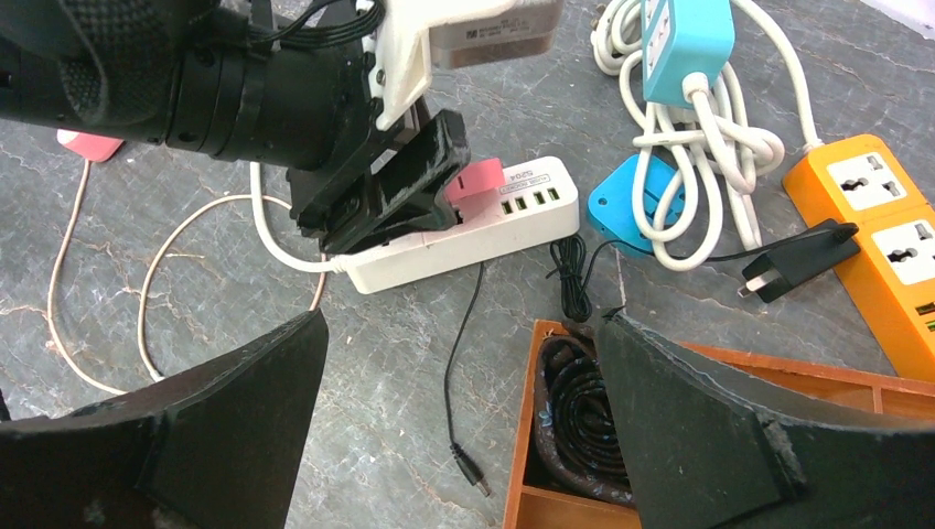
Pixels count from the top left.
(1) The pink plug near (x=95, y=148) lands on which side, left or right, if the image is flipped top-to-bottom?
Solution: left
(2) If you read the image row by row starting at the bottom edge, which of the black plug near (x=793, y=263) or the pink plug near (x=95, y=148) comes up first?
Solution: the black plug
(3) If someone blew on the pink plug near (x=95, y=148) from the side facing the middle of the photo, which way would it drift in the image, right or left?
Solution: left
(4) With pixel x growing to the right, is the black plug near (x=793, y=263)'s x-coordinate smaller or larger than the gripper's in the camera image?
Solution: larger
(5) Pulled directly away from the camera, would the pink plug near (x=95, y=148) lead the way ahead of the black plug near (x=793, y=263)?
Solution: yes
